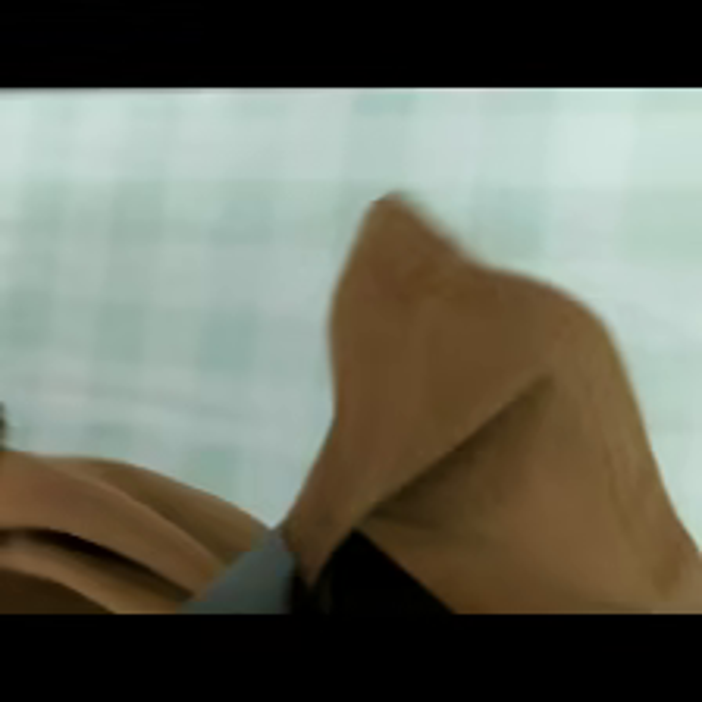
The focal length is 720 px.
**Question:** Looking at this photo, what's the depth of the point at (x=211, y=167)? Use a full sentence.
**Answer:** The range from the camera to the point at (x=211, y=167) is 47.1 centimeters.

**Question:** At what distance from the camera does the point at (x=224, y=249) appear? Use a full sentence.
**Answer:** The point at (x=224, y=249) appears at a camera distance of 45.9 centimeters.

**Question:** So how far away from us is the point at (x=512, y=180) in this picture? Use a full sentence.
**Answer:** The point at (x=512, y=180) appears at a camera distance of 40.0 centimeters.

